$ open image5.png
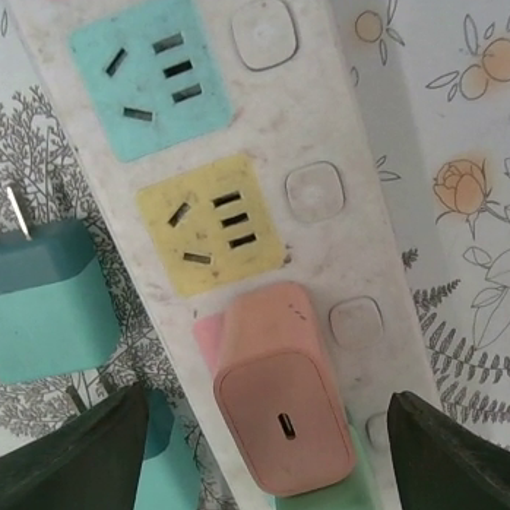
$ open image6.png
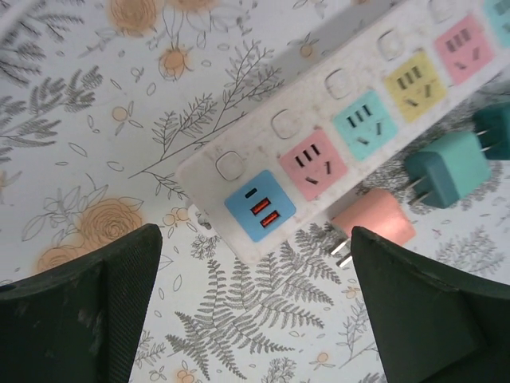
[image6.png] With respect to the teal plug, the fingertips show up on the left side of the frame.
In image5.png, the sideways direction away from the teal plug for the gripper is right.
